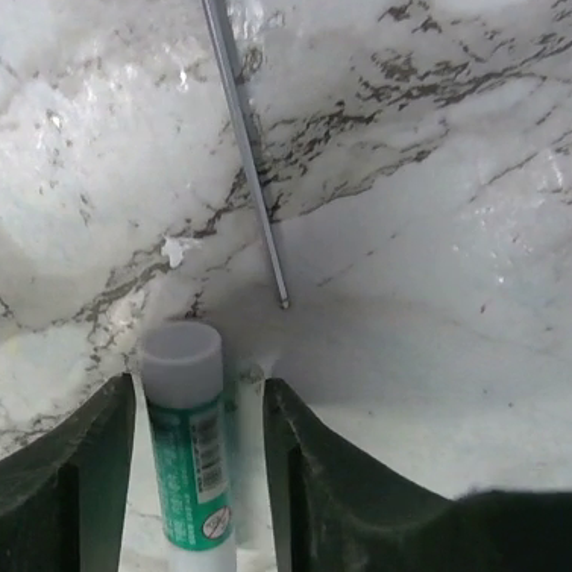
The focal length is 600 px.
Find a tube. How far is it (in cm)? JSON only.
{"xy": [181, 355], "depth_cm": 13.6}
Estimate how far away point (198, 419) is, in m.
0.140
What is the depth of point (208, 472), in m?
0.147
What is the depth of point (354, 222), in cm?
12.7
